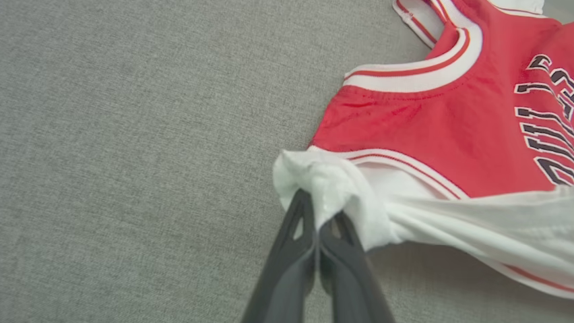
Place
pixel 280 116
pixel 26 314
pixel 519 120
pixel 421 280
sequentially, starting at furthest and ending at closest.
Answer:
1. pixel 519 120
2. pixel 280 116
3. pixel 421 280
4. pixel 26 314

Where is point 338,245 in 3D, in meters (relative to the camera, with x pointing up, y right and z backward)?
(-0.019, 0.012, -0.076)

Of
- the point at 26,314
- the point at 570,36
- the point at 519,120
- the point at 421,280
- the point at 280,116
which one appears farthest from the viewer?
the point at 570,36

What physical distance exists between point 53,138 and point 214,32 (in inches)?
4.64

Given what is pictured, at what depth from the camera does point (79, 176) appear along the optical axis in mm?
170

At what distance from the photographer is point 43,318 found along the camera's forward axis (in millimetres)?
143

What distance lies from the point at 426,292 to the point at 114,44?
0.777ft

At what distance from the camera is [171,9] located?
23.1 cm

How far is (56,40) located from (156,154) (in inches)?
3.90

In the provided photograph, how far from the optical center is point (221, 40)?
22.5 cm

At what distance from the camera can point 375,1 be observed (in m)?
0.281

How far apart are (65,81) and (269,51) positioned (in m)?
0.123

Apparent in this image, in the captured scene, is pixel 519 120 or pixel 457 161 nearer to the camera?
pixel 457 161

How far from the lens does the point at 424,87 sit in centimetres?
21.3

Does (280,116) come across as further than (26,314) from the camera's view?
Yes

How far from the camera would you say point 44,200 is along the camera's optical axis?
0.163 meters

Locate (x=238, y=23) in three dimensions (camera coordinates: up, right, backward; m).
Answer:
(0.097, -0.034, -0.236)

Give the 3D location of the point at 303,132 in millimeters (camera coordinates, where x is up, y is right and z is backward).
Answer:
(18, 10, -203)

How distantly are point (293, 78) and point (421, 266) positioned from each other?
0.142 m

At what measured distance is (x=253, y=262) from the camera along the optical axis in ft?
0.552

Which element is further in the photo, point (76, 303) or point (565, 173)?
point (565, 173)

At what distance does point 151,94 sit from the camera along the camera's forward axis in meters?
0.197

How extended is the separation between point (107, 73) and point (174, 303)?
5.38 inches
